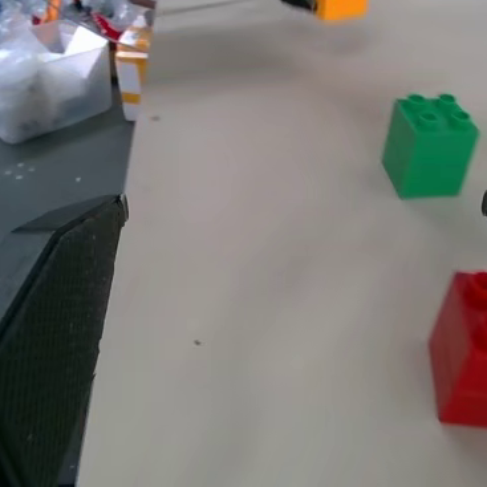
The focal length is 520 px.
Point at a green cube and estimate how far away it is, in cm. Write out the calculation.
Location: (431, 138)
Endpoints: (419, 196), (441, 95)
Apparent size = √((441 − 419)² + (196 − 95)²) = 103 px
Actual size ≈ 5.2 cm
Depth = focal length × actual size / apparent size = 520 × 5.2 / 103 = 26.3 cm
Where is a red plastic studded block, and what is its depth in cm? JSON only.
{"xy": [482, 333], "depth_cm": 14.7}
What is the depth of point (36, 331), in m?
0.065
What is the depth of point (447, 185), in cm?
26.2
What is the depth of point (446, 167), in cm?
25.6
